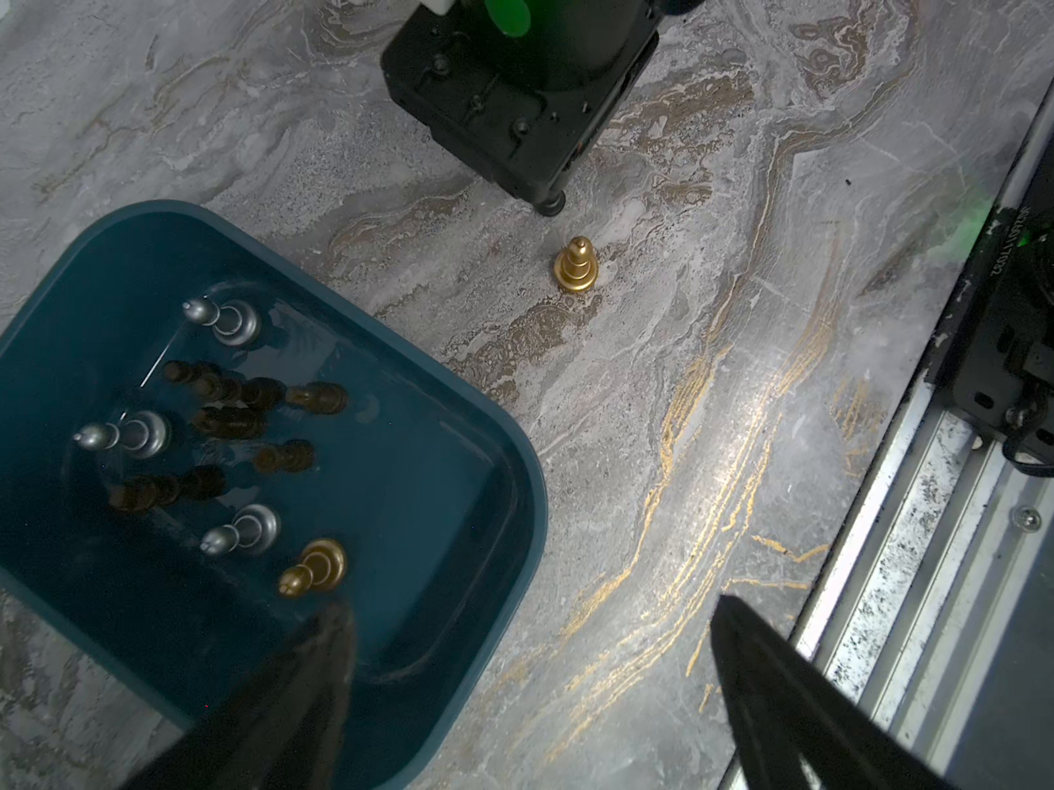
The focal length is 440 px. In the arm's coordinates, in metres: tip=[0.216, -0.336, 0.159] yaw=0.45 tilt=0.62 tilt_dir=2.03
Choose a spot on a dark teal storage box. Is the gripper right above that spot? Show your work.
Dark teal storage box: at (424, 486)
Spot straight below the gripper: (538, 543)
Gap right in the picture ≈ -0.061 m
Gap up in the picture ≈ 0.015 m
Picture right, in the arm's axes = (cos(yaw), sin(yaw)) = (cos(0.45), sin(0.45)) = (0.900, 0.435)
Picture up, in the arm's axes = (-sin(yaw), cos(yaw)) = (-0.435, 0.900)
Move = gap right × picture right + gap up × picture up = -0.061 × (0.900, 0.435) + 0.015 × (-0.435, 0.900) = (-0.061, -0.013) m
New position = tip + move = (0.216, -0.336) + (-0.061, -0.013) = (0.155, -0.349) m
Length of the move = √((-0.061)² + (-0.013)²) = 0.062 m
Lined up (within 0.02 m)? 0.062 ≥ 0.02, so no
